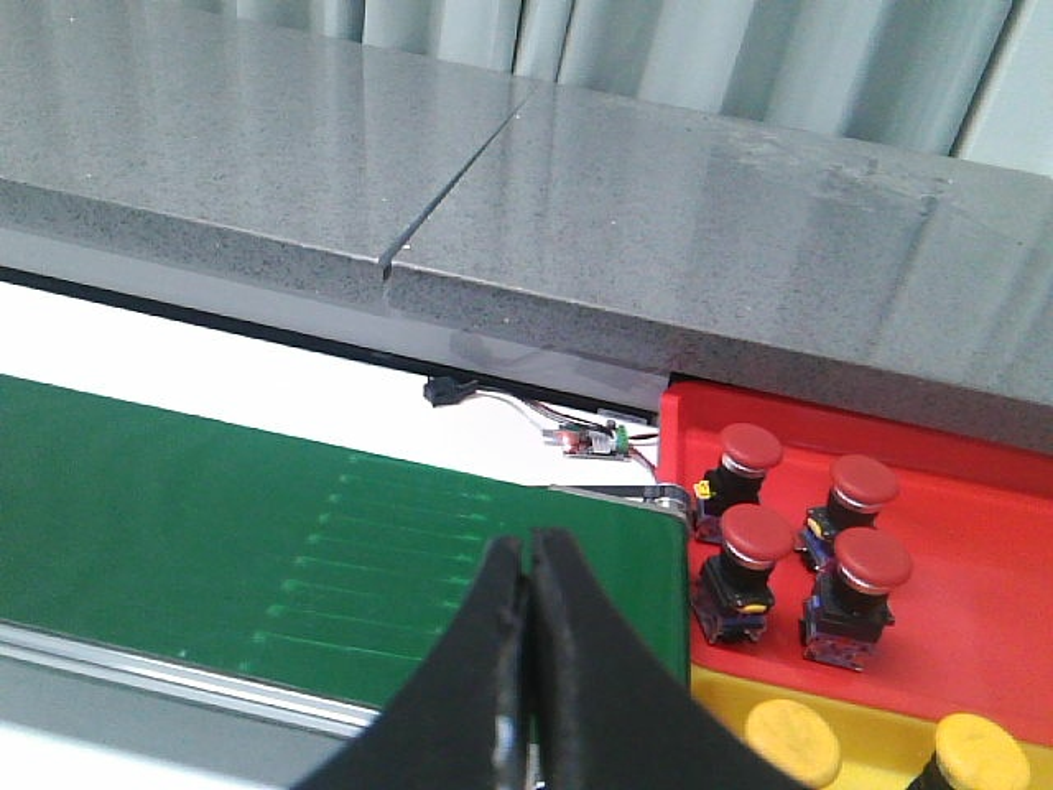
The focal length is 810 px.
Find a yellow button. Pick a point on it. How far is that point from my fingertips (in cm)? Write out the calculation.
Where the fingertips would meet: at (542, 598), depth ≈ 11.7 cm
Yellow button: at (978, 756), depth ≈ 33.2 cm
Forward = object depth − fingertip depth = 33.2 − 11.7 = 21.5 cm
Right of the fingertips ≈ 18.3 cm
Down from the fingertips ≈ 12.3 cm
Straight-line distance = √(forward² + right² + down²) = √(21.5² + 18.3² + 12.3²) = 30.8 cm
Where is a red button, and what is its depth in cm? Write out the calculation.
Pixel: (876, 563)
Opposite edges: (856, 526), (888, 590)
Span in pixels = √((888 − 856)² + (590 − 526)²) = 72 px
True span ≈ 3.6 cm
Depth = focal length × true span ÷ span in pixels = 810 × 3.6 ÷ 72 = 40.5 cm
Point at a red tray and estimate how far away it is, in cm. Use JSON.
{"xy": [966, 645], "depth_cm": 47.1}
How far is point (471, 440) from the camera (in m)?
0.580
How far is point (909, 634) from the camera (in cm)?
47.3
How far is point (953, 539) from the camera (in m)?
0.546
